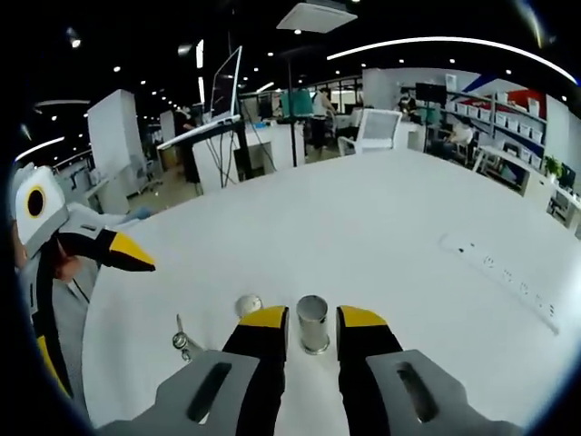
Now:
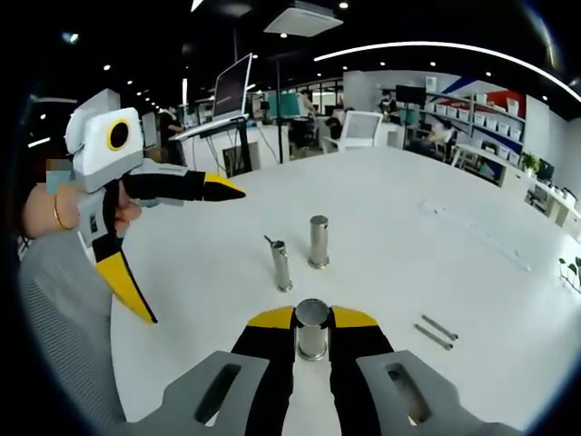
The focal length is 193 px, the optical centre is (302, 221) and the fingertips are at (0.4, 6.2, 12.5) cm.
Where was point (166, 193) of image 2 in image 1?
[88, 253]
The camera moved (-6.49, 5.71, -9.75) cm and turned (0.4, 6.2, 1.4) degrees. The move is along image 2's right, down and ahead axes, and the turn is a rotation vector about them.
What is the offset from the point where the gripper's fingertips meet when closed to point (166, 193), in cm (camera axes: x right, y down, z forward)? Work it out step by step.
In image 1: (88, 253)
Lens distortion: too large to triangulate
Depth ≈ 16.3 cm
Right of the camera ≈ -14.2 cm
Down from the camera ≈ -2.9 cm
Offset = (right, down, depth) − fingertips = (-14.2, -2.9, 16.3) − (0.4, 6.2, 12.5) = (-14.6, -9.1, 3.8) cm
Between the fingers? no
